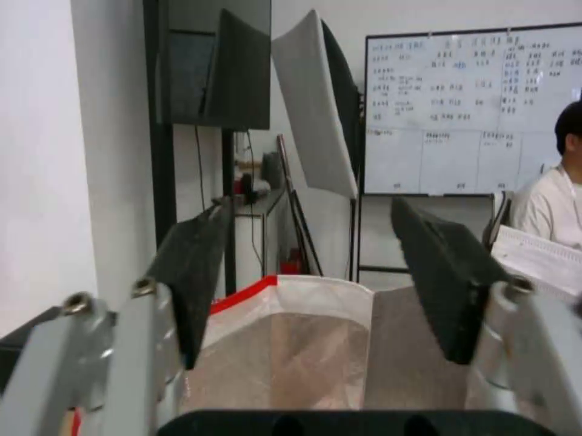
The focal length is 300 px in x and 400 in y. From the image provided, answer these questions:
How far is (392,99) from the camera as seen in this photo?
94.75 inches

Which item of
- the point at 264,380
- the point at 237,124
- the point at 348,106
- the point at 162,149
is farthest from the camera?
the point at 348,106

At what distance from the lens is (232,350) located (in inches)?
9.01

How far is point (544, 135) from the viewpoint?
2.38 m

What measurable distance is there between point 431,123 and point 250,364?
100.70 inches

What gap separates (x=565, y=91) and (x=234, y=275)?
2.81 metres

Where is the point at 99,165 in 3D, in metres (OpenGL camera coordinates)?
(-0.416, 0.082, -0.622)

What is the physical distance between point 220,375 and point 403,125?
250.0cm

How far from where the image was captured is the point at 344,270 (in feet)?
9.02

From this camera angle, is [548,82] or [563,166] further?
[548,82]

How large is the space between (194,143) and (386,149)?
1896 mm

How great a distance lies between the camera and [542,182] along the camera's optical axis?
4.930 ft

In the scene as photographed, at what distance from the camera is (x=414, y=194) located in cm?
246.2

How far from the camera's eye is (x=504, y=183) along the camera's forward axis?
245.2 centimetres

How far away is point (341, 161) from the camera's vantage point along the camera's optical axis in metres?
1.49

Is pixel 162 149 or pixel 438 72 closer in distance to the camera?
pixel 162 149

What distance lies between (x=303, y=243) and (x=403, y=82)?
51.57 inches

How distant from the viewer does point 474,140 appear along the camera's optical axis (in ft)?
7.97

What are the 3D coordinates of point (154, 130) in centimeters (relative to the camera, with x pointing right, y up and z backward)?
(-32.2, 15.0, -67.8)

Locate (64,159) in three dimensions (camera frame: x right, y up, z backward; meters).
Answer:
(-0.467, 0.086, -0.589)

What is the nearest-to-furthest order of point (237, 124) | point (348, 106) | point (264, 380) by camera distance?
point (264, 380), point (237, 124), point (348, 106)

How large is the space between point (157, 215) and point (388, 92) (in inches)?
85.15

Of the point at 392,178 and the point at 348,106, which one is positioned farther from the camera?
the point at 392,178
